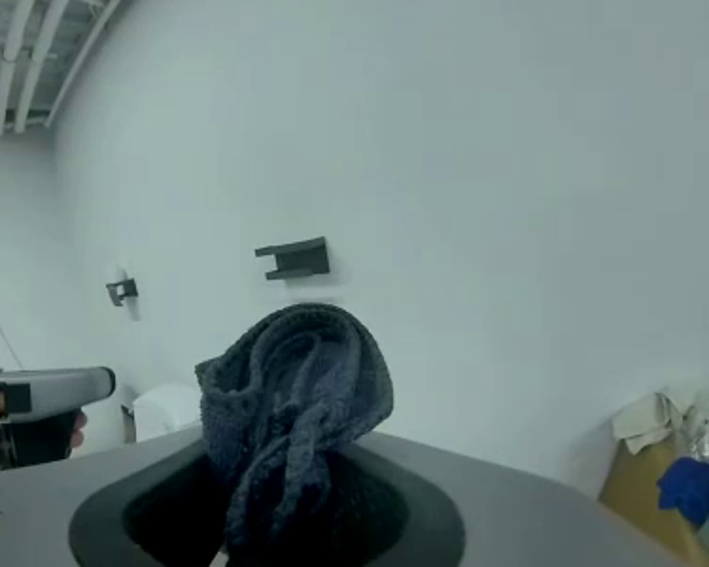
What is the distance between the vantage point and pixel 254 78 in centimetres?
68.9

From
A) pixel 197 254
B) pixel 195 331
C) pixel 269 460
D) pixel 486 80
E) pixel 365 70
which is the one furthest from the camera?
pixel 195 331

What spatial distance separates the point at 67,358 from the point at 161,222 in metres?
1.733

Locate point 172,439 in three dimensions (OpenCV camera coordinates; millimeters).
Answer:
(-54, 50, 70)

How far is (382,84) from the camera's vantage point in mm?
589

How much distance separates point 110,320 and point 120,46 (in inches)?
65.10

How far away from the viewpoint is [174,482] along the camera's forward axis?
0.055 m

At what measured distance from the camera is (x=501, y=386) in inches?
25.70

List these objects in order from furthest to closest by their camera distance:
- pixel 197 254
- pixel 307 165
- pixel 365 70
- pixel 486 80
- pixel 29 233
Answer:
pixel 29 233
pixel 197 254
pixel 307 165
pixel 365 70
pixel 486 80

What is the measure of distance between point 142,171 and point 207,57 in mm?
579

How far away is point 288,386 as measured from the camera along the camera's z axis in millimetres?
86

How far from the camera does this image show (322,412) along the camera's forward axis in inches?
3.21

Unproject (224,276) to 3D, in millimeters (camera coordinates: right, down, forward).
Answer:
(-446, -23, 910)

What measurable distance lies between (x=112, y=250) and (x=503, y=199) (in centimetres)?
175.8

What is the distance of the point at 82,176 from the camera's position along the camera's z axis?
1212 mm

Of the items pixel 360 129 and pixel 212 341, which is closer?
pixel 360 129

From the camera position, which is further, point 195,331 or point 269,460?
point 195,331

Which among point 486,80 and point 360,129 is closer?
point 486,80

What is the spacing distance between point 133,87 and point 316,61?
980mm

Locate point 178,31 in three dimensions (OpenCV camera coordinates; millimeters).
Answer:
(-595, -985, 727)

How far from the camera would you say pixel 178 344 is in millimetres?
1119

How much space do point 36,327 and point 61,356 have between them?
1.000 feet

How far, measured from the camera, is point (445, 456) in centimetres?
8.0
